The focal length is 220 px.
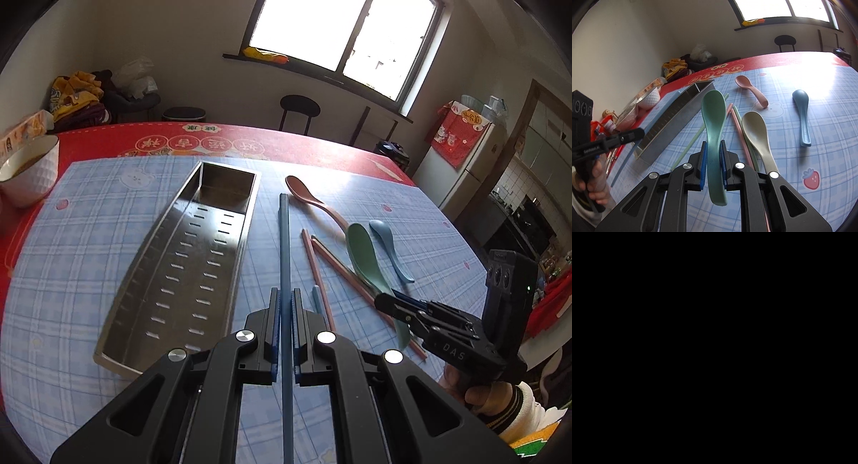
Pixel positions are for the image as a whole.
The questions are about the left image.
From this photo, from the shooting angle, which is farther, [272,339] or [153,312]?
[153,312]

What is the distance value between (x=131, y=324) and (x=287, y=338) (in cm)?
14.1

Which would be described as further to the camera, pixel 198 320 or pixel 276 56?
pixel 276 56

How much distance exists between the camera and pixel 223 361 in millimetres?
65

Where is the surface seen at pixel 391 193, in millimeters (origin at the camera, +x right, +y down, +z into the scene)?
(283, -118, 527)

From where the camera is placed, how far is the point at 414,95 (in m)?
1.320

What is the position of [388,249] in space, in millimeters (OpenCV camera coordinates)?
(171, 19, 334)

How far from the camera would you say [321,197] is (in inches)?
15.43

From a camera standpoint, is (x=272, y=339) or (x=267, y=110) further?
(x=267, y=110)

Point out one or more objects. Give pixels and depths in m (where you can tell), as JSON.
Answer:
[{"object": "stool", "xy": [299, 107], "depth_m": 1.135}, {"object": "dark blue chopstick", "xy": [285, 232]}, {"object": "fridge", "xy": [468, 163]}, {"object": "long steel tray", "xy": [168, 257], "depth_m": 0.214}, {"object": "white bowl", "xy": [32, 171]}]

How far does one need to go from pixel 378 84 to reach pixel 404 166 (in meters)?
0.746

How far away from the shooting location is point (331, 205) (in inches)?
15.05

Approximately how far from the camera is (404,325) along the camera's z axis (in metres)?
0.185

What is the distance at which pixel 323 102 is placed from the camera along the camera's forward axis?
1.226m

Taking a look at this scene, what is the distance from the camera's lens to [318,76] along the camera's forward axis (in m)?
1.074

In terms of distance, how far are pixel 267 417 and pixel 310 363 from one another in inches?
4.82

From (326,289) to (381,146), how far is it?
1.407m

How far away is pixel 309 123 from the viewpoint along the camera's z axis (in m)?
1.214
